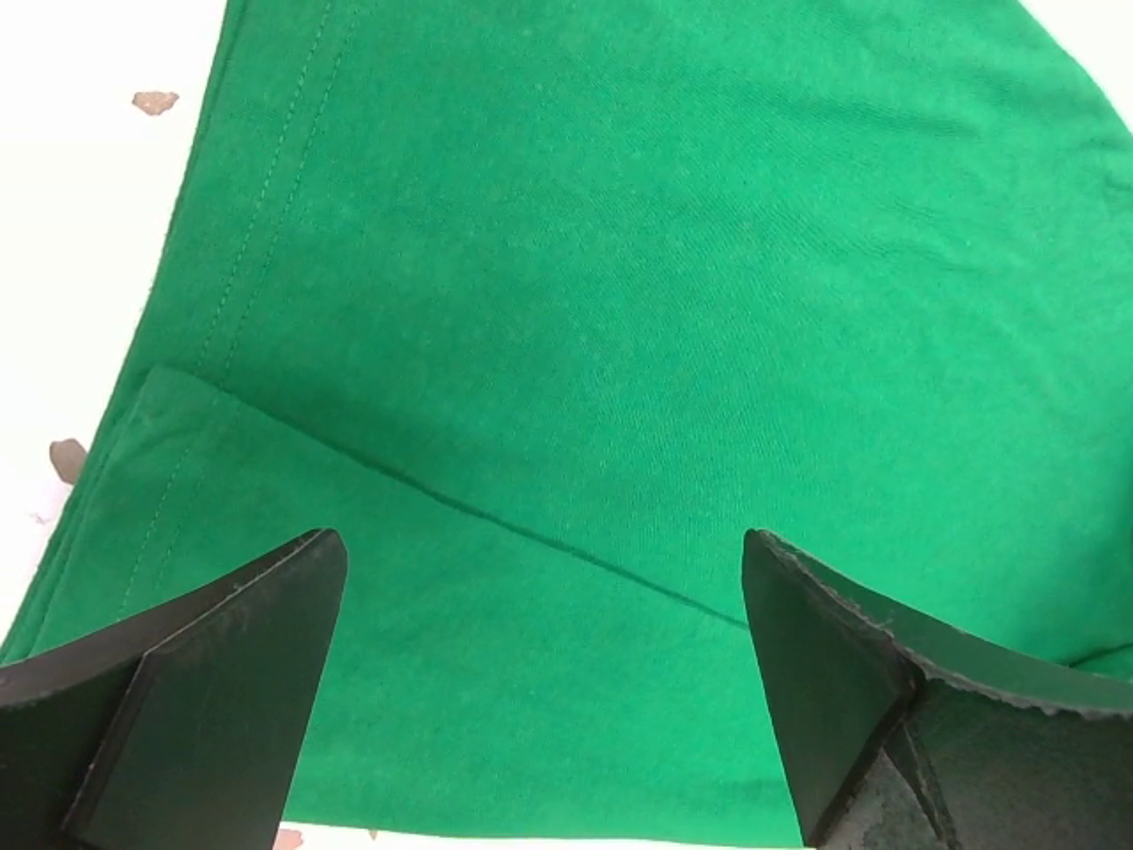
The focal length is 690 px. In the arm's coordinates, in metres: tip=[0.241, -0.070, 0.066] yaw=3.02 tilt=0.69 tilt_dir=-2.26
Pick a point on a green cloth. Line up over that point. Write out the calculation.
Green cloth: pixel (549, 296)
Spot straight below the gripper: (462, 463)
Offset right in the picture ≈ 0.027 m
Offset up in the picture ≈ 0.048 m
Picture right, in the arm's axes = (cos(yaw), sin(yaw)) = (cos(3.02), sin(3.02)) = (-0.993, 0.121)
Picture up, in the arm's axes = (-sin(yaw), cos(yaw)) = (-0.121, -0.993)
Move = offset right × picture right + offset up × picture up = 0.027 × (-0.993, 0.121) + 0.048 × (-0.121, -0.993) = (-0.033, -0.044) m
Goal = tip + move = (0.241, -0.070) + (-0.033, -0.044) = (0.208, -0.114) m
Distance to move = √((-0.033)² + (-0.044)²) = 0.055 m
Already lined up (within 0.02 m)? 0.055 ≥ 0.02, so no
